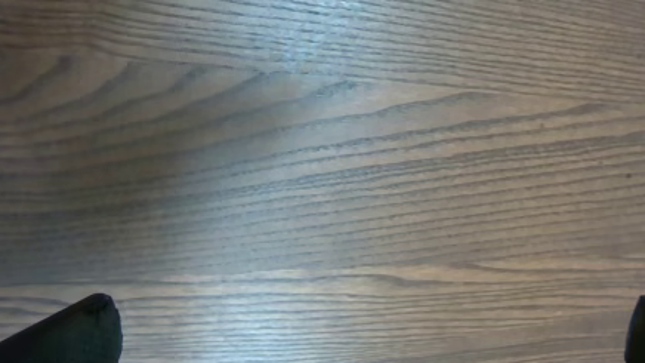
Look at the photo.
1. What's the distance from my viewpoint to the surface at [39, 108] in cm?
24.6 centimeters.
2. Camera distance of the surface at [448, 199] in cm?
31.7 centimeters.
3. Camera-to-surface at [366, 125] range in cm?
28.8 centimeters.
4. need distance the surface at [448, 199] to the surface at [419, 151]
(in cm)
4.2 centimeters.
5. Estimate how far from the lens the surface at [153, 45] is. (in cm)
24.8 centimeters.
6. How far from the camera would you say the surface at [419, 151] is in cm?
30.1 centimeters.
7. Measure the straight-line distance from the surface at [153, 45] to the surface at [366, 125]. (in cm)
12.4 centimeters.
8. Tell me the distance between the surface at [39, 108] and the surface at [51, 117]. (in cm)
0.6 centimeters.
